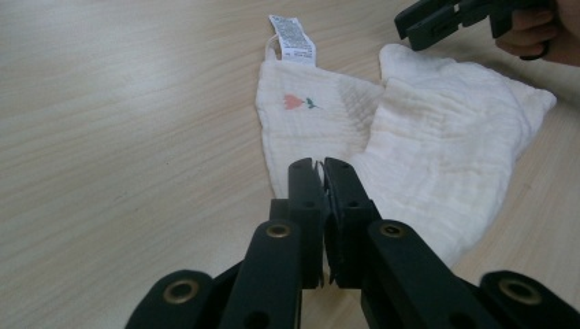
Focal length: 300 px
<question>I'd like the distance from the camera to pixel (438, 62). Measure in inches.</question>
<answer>Somewhere near 11.4 in.</answer>
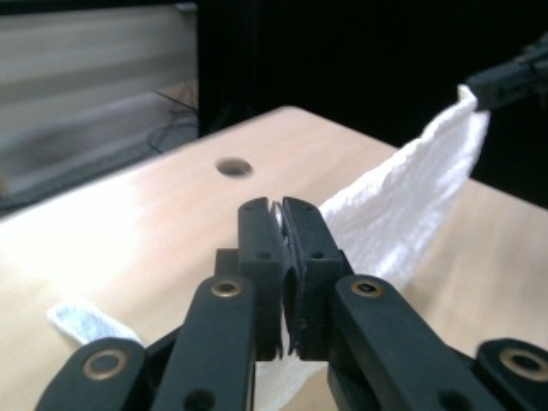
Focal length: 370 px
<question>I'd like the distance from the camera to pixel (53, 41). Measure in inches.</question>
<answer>Somewhere near 47.8 in.</answer>
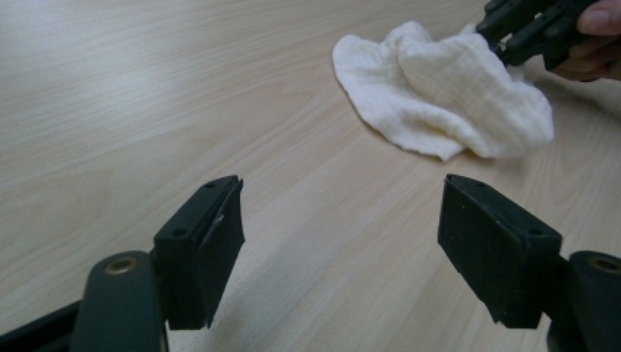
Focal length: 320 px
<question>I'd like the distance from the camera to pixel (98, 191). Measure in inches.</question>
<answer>Somewhere near 5.8 in.</answer>
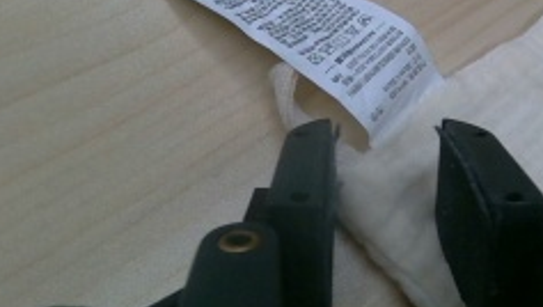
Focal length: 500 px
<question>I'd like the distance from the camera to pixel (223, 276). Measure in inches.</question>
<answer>Somewhere near 2.5 in.</answer>
